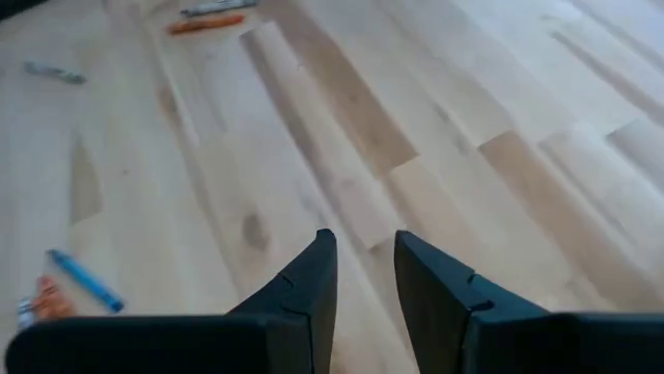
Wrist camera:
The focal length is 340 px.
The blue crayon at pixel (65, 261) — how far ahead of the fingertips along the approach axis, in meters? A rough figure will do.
Around 0.15 meters to go.
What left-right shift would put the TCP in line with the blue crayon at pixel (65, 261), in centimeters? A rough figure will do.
Approximately 24 centimeters left.
